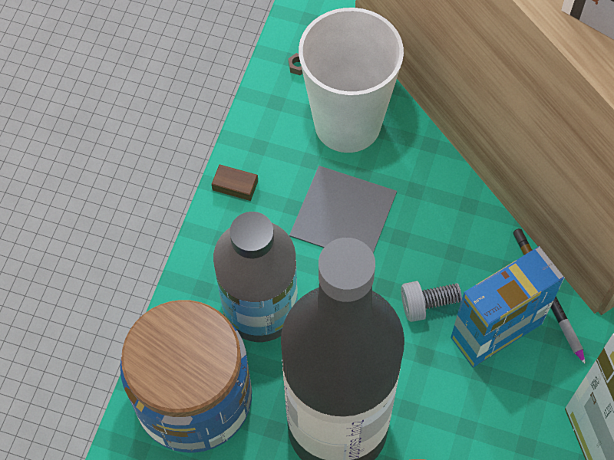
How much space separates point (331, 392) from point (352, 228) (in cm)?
27.6

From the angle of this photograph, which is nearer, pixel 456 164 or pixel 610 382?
pixel 610 382

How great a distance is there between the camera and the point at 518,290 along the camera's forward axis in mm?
832

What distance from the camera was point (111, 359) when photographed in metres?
1.891

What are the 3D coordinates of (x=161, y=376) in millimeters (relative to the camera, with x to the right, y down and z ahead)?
(-100, 101, 801)

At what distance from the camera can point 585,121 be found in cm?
77.6

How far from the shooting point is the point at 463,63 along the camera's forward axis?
890 millimetres

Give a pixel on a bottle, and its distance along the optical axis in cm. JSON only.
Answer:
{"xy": [255, 276], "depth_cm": 82.0}

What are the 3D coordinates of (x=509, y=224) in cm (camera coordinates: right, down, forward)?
(16.6, -0.5, 95.9)

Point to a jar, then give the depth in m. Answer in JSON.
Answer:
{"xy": [186, 376], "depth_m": 0.801}

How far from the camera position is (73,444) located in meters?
1.831

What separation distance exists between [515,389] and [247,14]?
1418 millimetres

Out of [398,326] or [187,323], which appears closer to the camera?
[398,326]

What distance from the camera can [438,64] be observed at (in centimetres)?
93.0

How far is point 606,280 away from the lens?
87.4 centimetres

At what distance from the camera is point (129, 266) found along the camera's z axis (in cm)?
196.3

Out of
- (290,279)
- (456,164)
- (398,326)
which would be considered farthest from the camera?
(456,164)

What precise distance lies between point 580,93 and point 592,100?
1.1 cm

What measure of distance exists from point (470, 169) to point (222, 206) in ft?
0.688
